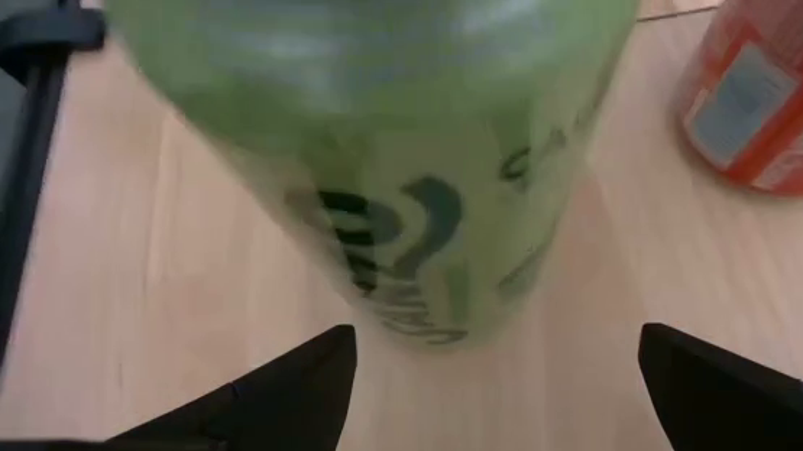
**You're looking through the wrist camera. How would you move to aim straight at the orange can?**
Aligning the claw with the orange can in the gripper frame takes 7.6 centimetres to the right and 5.3 centimetres up.

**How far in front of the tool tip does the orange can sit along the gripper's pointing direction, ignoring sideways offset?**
To be level with the orange can, the gripper must still advance 3.0 centimetres.

